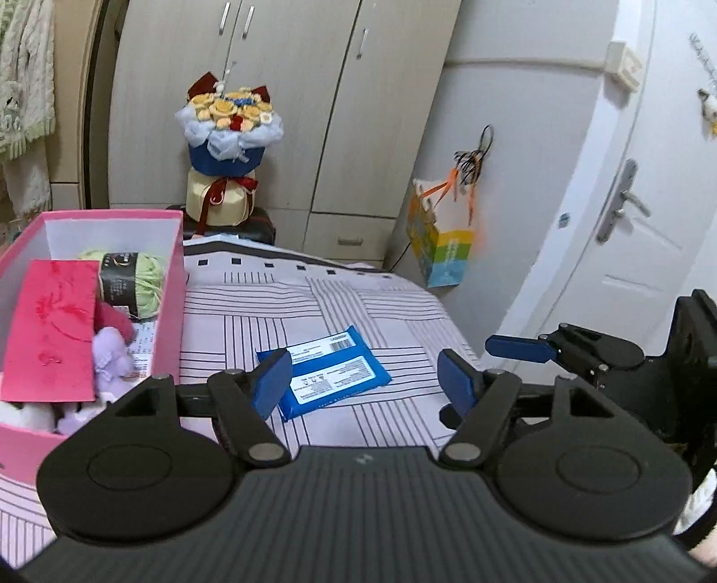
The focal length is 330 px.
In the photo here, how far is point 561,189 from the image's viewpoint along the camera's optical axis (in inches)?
23.52

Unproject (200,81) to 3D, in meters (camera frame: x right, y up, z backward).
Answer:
(-0.405, 0.487, -0.662)

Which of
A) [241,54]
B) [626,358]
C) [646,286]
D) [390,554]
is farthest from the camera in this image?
[646,286]

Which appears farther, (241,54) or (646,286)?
(646,286)

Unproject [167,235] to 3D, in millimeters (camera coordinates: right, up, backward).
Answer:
(-225, 47, -338)

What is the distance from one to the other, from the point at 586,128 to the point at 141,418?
2.504 ft

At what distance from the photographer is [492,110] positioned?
0.807 meters

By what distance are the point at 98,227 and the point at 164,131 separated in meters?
0.677

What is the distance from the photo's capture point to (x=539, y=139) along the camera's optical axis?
2.134 ft

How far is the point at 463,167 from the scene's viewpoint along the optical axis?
84.8 cm

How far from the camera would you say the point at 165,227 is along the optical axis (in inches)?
13.17

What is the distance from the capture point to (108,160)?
2.509 ft

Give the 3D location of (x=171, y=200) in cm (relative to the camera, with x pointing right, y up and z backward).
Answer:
(-60.7, 24.2, -92.3)

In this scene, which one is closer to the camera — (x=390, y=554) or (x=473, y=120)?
(x=390, y=554)

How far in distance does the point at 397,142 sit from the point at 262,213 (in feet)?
1.704

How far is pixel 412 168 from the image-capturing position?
1.210 m

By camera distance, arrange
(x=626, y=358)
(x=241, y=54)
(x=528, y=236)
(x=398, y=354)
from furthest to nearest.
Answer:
1. (x=241, y=54)
2. (x=528, y=236)
3. (x=398, y=354)
4. (x=626, y=358)

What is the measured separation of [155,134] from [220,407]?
102.5 centimetres

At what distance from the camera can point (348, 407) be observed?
32.7 cm

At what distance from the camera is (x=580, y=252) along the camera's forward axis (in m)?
0.675

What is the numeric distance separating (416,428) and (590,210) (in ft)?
2.062

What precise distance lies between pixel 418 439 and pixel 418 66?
1092 millimetres

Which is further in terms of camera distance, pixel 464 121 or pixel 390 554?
pixel 464 121
